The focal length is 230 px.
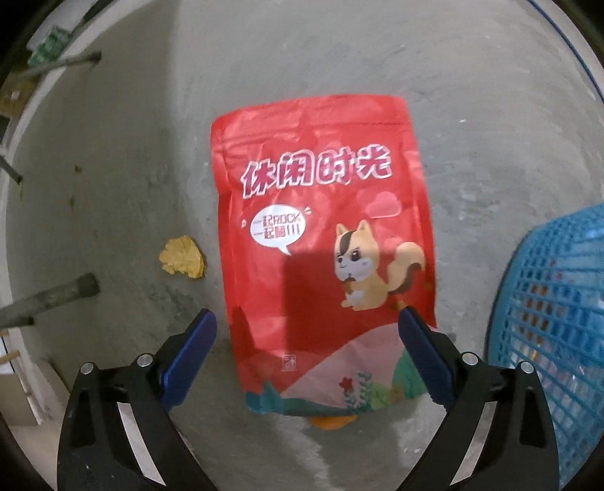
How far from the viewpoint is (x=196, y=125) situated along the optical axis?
0.514 ft

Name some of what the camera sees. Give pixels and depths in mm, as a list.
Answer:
- bare concrete floor (132, 170): 161 mm

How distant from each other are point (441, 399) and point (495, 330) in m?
0.145

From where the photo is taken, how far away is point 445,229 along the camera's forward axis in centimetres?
14.9

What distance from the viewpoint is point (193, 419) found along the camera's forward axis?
0.160m

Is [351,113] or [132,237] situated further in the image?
[132,237]

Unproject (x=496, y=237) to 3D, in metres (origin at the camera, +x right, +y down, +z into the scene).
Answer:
(0.158, -0.009, 0.148)

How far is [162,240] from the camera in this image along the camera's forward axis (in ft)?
0.529

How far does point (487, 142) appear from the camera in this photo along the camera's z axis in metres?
0.145

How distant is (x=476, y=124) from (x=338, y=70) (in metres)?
0.130

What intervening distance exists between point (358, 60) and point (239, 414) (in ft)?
1.065

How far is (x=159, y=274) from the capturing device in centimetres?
16.3

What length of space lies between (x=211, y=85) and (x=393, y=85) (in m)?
0.155

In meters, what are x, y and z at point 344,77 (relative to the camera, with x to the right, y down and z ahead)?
(0.029, -0.136, 0.149)

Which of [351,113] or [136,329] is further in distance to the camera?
[136,329]

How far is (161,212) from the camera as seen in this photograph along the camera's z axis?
0.161m

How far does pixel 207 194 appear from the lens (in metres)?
0.159
